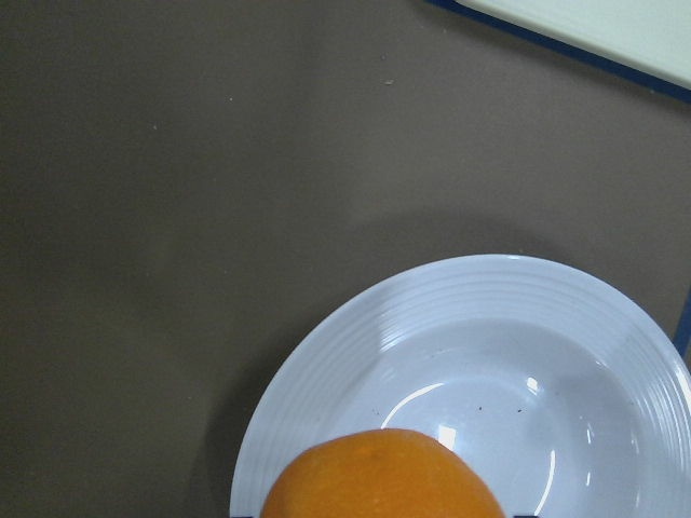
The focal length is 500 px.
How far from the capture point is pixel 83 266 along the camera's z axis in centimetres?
22.9

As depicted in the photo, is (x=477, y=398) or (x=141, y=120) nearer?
(x=141, y=120)

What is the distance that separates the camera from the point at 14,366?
228 mm

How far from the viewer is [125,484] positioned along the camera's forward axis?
0.782 ft

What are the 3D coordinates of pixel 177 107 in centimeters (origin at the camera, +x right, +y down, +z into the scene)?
(-7.7, -7.0, 22.9)

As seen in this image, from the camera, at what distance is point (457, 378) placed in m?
0.247

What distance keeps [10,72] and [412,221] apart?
0.193m

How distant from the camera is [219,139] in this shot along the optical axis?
0.232 m

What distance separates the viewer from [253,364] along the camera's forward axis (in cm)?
24.2

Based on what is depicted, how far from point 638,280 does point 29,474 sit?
0.318m

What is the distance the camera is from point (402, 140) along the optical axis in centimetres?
24.3

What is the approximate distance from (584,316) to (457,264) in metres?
0.066

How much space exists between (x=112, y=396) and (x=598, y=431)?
0.236m

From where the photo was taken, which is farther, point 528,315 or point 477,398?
point 477,398

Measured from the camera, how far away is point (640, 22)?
249 millimetres

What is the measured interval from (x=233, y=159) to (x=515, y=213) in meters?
0.141

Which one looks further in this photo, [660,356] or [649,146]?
[649,146]

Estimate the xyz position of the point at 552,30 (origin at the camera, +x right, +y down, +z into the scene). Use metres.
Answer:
(0.097, -0.108, 0.235)

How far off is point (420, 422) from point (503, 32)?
0.196 meters

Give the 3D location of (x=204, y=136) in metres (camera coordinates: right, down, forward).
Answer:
(-0.065, -0.058, 0.231)

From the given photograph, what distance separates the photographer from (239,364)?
0.241 meters
